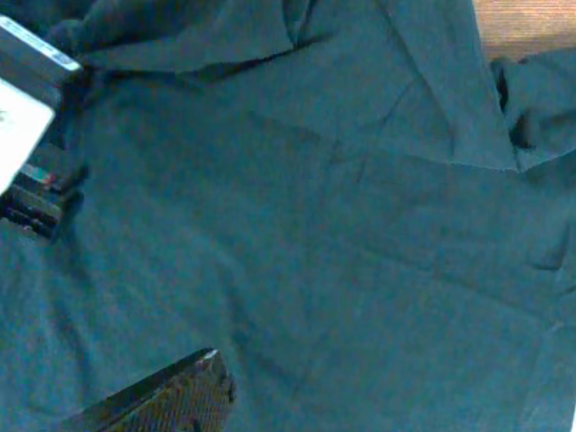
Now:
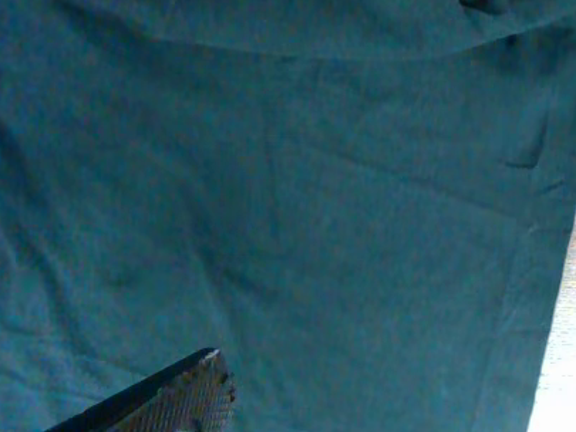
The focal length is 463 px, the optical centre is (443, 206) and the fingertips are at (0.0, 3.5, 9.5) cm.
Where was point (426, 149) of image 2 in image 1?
[458, 248]
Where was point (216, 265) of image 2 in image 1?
[248, 352]
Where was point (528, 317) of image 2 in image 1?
[550, 414]
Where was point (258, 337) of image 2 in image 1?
[281, 426]
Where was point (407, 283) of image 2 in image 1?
[433, 376]
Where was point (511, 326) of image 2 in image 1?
[533, 422]
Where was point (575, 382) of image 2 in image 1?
out of view
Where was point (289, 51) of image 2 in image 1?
[336, 156]
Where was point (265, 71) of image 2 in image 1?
[312, 172]
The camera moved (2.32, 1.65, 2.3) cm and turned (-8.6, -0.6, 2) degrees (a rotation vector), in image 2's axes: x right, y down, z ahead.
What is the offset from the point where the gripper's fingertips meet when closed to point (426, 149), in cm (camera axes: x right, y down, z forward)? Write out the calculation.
In image 1: (458, 248)
Lens distortion: small
Corrected for the turn = (458, 248) rotated by (8.6, 0.6, -2) degrees = (463, 178)
Disparity in x = 463 - 426 = 37 px
Pixels from centre = 463 - 443 = 20 px
Depth = (focal length * move right - pixels from centre * move ahead) / disparity = (463 * 2.32 - 20 * 2.3) / 37 = (1074.16 - 46) / 37 = 1028.16 / 37 = 27.8 cm
Right of the camera = (x - centre x) * depth / focal length = (426 - 443) * 27.8 / 463 = -1.0 cm
Down from the camera = (y - centre y) * depth / focal length = (149 - 206) * 27.8 / 463 = -3.4 cm
From the fingertips = (right, down, depth) - fingertips = (-1.0, -3.4, 27.8) - (0.0, 3.5, 9.5) = (-1.0, -6.9, 18.3) cm
Between the fingers? no
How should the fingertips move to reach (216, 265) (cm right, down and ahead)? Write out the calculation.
In image 1: (248, 352)
Lens distortion: small
Corrected for the turn = (248, 352) rotated by (8.6, 0.6, -2) degrees = (264, 284)
Disparity in x = 264 - 216 = 48 px
Pixels from centre = 264 - 443 = -179 px
Depth = (focal length * move right - pixels from centre * move ahead) / disparity = (463 * 2.32 - (-179) * 2.3) / 48 = (1074.16 - (-411.7)) / 48 = 1485.86 / 48 = 31.0 cm
Right of the camera = (x - centre x) * depth / focal length = (216 - 443) * 31.0 / 463 = -15.2 cm
Down from the camera = (y - centre y) * depth / focal length = (265 - 206) * 31.0 / 463 = 4.0 cm
From the fingertips = (right, down, depth) - fingertips = (-15.2, 4.0, 31.0) - (0.0, 3.5, 9.5) = (-15.2, 0.5, 21.5) cm
Between the fingers? no
